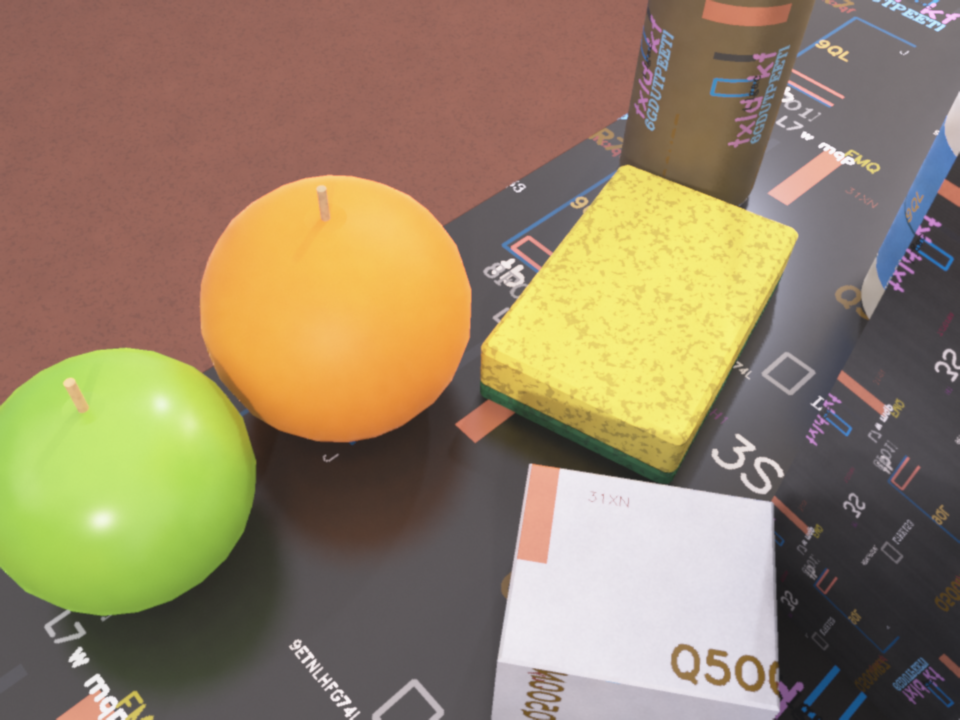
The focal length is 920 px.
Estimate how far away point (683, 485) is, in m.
0.28
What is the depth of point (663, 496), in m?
0.23
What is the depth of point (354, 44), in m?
1.61
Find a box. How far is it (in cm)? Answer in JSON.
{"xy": [638, 604], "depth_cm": 21.2}
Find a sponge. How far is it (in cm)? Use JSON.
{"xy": [637, 321], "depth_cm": 28.9}
